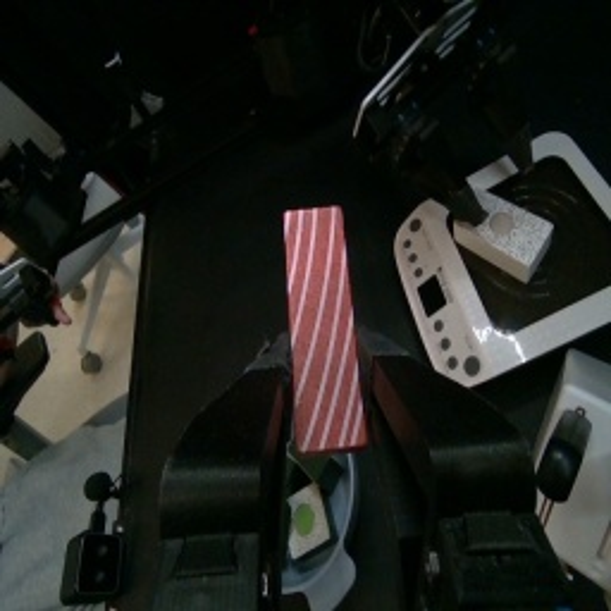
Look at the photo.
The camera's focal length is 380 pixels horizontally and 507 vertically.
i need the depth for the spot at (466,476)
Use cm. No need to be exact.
7 cm

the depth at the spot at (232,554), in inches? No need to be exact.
3 in

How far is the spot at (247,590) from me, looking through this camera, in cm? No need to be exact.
6 cm

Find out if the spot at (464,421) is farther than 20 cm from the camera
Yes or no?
No

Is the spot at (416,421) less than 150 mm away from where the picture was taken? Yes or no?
Yes

